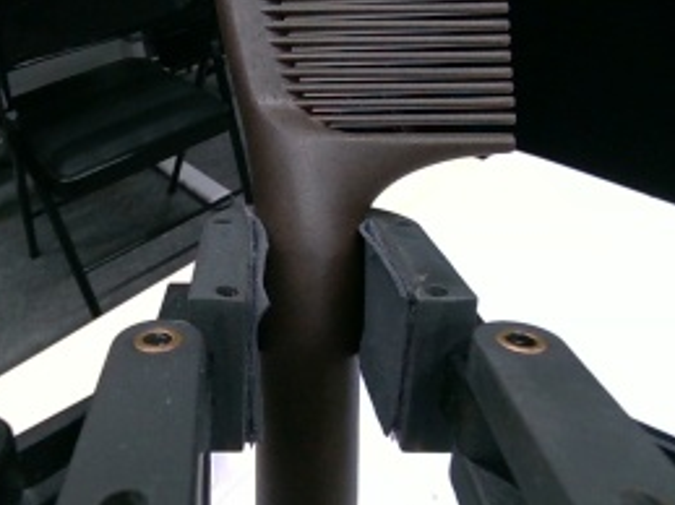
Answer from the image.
**Question:** Which object lies further away from the lens, pixel (379, 462) or pixel (454, 37)? Tell me briefly.
**Answer:** The more distant is pixel (379, 462).

**Question:** camera distance: pixel (121, 326) less than pixel (97, 154)?
**Answer:** Yes

**Question:** Need depth of pixel (327, 472) from the camera. Tell me briefly.
**Answer:** 4.0 in or so.

**Question:** Is pixel (9, 363) farther from the camera than pixel (496, 232)?
**Answer:** Yes

